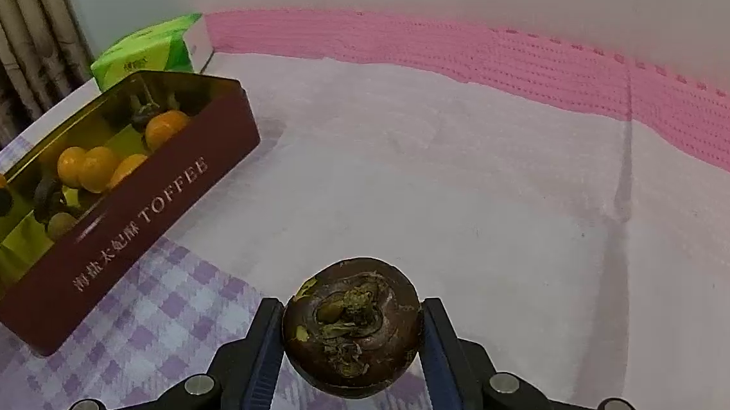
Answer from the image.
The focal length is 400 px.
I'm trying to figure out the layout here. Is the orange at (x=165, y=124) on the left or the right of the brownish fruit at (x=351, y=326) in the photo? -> Left
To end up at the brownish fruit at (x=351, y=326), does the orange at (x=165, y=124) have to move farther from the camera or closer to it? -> Closer
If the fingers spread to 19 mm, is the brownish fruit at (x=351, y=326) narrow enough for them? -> No
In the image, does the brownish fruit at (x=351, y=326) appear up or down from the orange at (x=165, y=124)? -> Down
